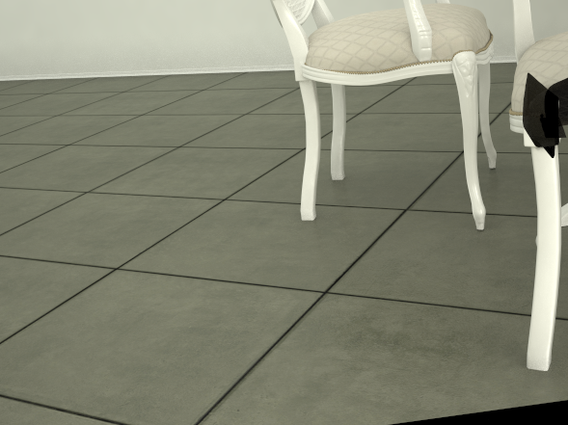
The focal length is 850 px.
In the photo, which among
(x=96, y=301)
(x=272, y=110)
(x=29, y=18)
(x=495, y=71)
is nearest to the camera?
(x=96, y=301)

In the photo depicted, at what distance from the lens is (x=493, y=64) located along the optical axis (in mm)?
4596

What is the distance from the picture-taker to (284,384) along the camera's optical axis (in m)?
1.67

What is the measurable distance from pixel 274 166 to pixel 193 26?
256 centimetres

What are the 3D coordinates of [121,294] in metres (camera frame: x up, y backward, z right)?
(-0.20, -2.15, -0.41)

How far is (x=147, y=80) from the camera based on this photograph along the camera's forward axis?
5.46 meters

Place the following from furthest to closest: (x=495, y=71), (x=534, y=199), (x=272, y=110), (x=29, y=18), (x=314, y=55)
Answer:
(x=29, y=18) → (x=495, y=71) → (x=272, y=110) → (x=534, y=199) → (x=314, y=55)

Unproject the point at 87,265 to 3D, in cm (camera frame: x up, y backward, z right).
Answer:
(-15, -237, -55)

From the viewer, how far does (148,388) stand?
5.57ft

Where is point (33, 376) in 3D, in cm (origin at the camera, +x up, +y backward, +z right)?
(-34, -179, -52)

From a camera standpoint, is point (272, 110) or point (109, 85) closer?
point (272, 110)

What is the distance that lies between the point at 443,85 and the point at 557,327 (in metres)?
2.58

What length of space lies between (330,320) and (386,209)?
718mm

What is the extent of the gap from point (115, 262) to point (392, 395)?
3.38ft

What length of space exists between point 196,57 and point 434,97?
2.04 meters

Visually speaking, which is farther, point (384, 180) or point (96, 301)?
point (384, 180)

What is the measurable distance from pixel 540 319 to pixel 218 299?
77 centimetres

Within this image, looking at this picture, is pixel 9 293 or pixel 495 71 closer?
pixel 9 293

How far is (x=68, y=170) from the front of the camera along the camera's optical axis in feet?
11.2

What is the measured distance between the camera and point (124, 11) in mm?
5609

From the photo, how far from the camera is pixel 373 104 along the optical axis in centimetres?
396

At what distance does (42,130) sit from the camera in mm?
4256

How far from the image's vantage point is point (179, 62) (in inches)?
219
